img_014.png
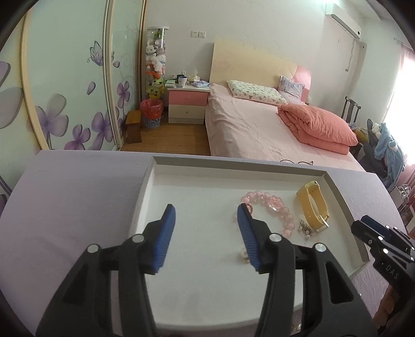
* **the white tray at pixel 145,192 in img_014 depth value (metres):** 0.186
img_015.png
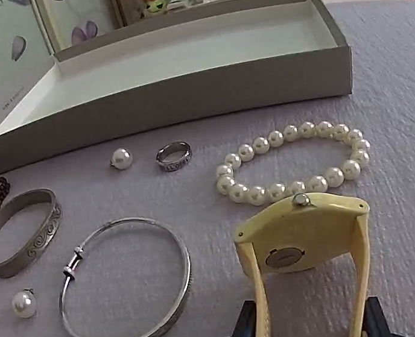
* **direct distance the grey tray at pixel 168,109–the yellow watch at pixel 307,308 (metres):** 0.164
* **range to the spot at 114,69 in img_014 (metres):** 0.983
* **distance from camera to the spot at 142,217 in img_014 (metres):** 0.169
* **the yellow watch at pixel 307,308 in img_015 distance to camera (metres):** 0.124
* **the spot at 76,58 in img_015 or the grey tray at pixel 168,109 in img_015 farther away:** spot at 76,58 in img_015
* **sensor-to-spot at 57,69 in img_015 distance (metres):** 0.448
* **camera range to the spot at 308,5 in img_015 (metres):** 0.372
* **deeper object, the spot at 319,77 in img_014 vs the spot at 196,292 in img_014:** spot at 319,77 in img_014
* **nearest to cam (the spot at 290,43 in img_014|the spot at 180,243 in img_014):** spot at 180,243 in img_014
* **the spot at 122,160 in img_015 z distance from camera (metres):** 0.229
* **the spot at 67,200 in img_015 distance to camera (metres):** 0.228
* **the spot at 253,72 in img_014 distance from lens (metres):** 1.706
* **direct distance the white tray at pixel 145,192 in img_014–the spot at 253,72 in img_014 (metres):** 2.087
